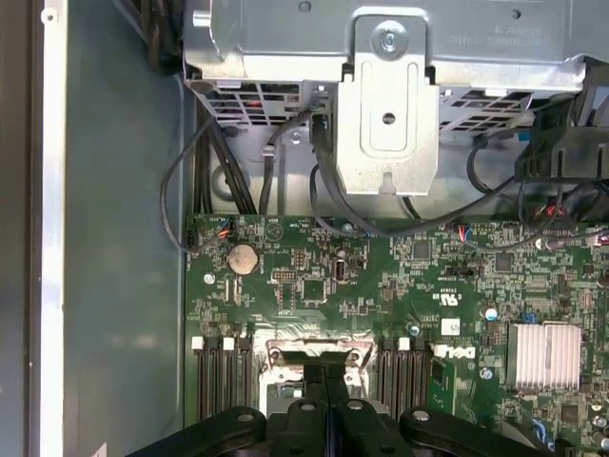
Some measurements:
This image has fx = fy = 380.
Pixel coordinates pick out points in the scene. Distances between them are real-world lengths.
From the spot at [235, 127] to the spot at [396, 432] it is 8.9 inches.
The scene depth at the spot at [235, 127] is 10.5 inches.
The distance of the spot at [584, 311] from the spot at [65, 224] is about 12.4 inches.
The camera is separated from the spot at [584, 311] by 10.4 inches.
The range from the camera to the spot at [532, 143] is 8.2 inches.
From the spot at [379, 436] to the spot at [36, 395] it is 3.9 inches.
